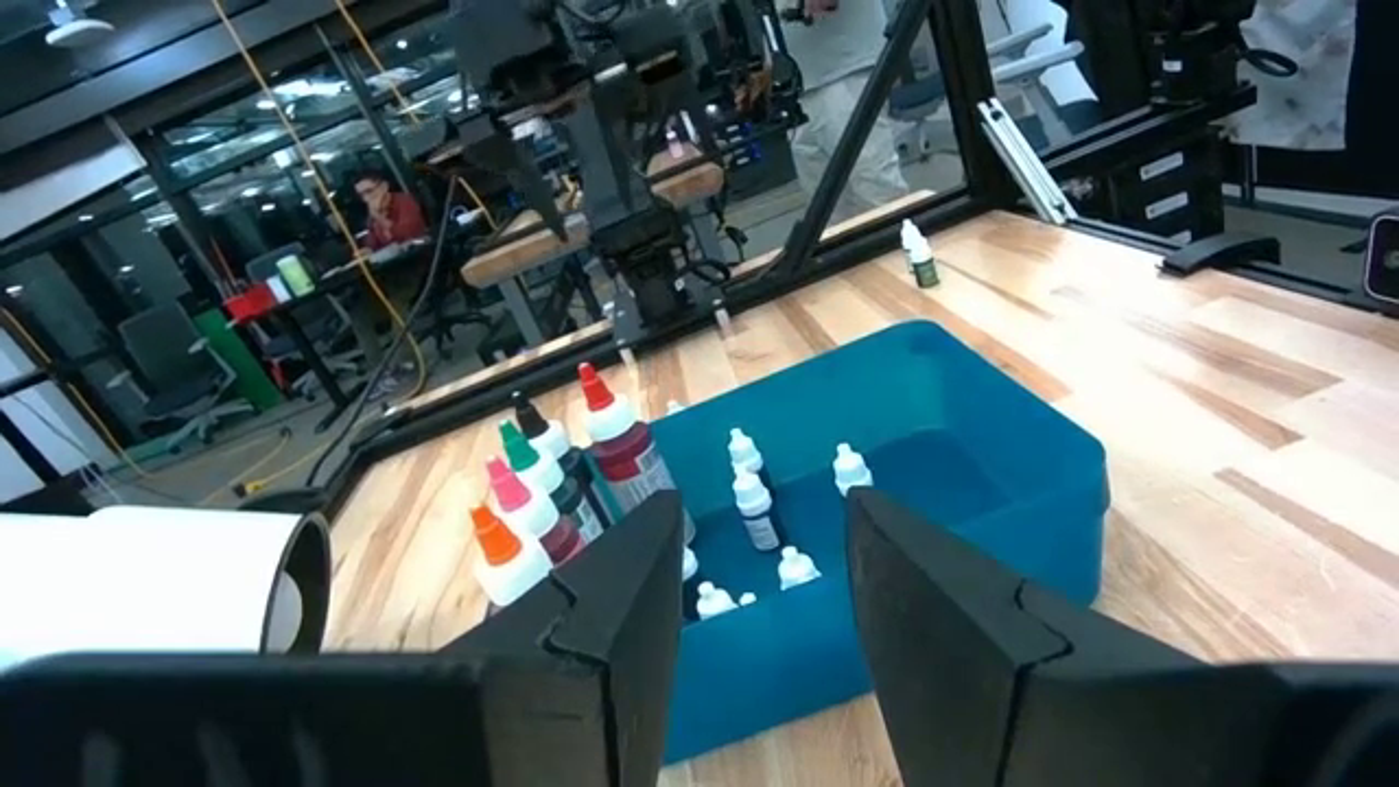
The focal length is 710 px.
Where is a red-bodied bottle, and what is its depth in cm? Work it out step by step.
Location: (624, 449)
Opposite edges: (594, 442), (642, 421)
Span in pixels = sqrt((642 - 594)^2 + (442 - 421)^2) = 52 px
Physical span ≈ 2.8 cm
Depth = focal length * physical span / span in pixels = 710 * 2.8 / 52 = 38.2 cm
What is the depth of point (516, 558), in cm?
32.2
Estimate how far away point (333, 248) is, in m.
3.48
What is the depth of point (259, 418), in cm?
359.3
